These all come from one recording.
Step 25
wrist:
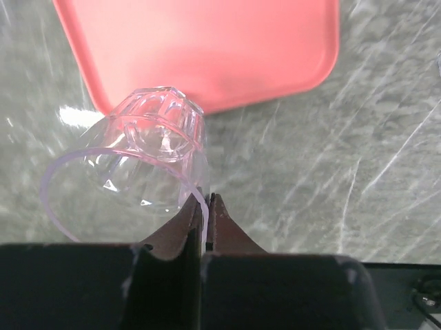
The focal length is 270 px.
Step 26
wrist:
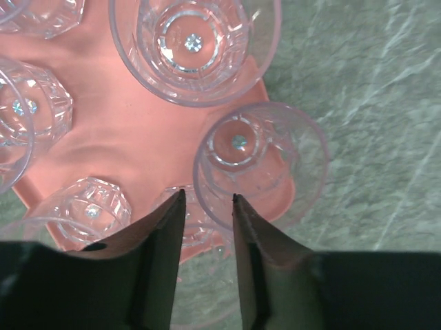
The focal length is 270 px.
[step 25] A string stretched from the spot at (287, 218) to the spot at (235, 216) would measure 0.06 meters.
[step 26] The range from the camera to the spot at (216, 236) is 0.27 meters.
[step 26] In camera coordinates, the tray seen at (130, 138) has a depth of 0.23 meters.
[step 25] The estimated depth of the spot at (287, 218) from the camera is 0.32 meters.
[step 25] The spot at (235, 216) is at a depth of 0.31 meters.
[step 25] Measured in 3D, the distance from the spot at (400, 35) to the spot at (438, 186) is 0.20 meters.
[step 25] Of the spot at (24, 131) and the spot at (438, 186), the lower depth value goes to the spot at (24, 131).
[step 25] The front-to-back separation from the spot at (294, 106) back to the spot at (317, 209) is 0.05 meters.
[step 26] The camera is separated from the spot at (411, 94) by 0.26 meters.
